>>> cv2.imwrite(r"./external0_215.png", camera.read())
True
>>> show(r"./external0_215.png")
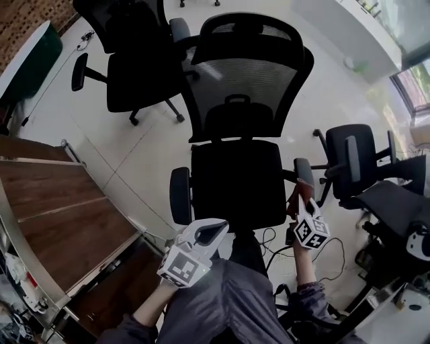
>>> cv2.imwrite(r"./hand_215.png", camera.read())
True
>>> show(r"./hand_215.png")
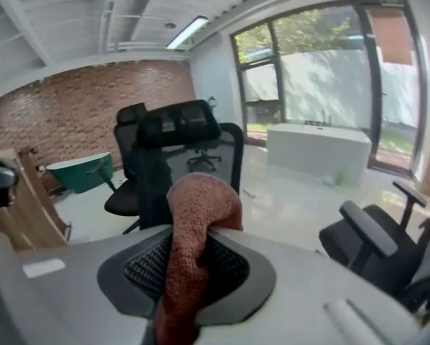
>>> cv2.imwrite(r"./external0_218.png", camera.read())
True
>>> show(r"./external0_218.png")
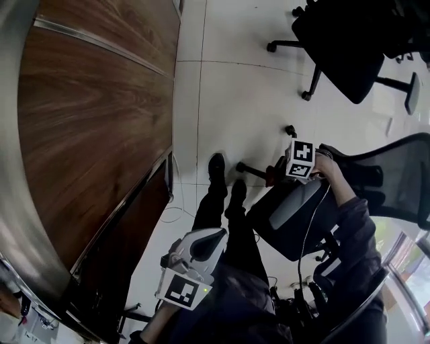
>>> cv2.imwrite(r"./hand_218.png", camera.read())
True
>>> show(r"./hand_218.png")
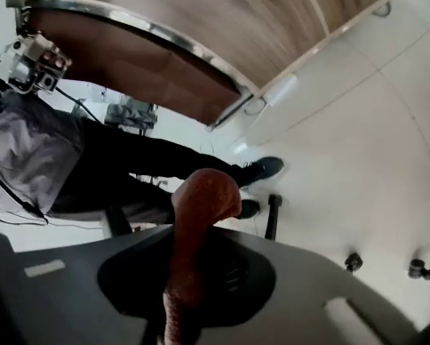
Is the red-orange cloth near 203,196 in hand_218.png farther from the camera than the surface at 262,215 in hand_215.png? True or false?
False.

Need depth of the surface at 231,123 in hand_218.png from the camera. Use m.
0.89 metres.

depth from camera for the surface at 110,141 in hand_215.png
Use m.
2.31 metres.

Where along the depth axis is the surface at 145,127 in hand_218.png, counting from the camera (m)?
2.37 metres.

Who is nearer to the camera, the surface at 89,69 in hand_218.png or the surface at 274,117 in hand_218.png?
The surface at 89,69 in hand_218.png.

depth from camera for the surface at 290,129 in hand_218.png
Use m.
0.60 metres.

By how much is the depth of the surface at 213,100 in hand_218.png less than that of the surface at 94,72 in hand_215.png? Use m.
1.04 metres.

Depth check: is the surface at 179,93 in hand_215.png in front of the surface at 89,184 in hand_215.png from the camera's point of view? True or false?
False.

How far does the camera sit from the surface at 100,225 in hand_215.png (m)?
1.14 metres.

